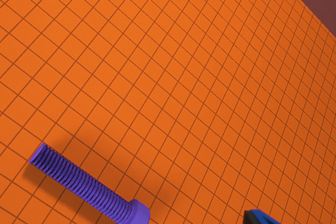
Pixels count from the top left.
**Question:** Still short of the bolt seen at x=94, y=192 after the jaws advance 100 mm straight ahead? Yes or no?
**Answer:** Yes.

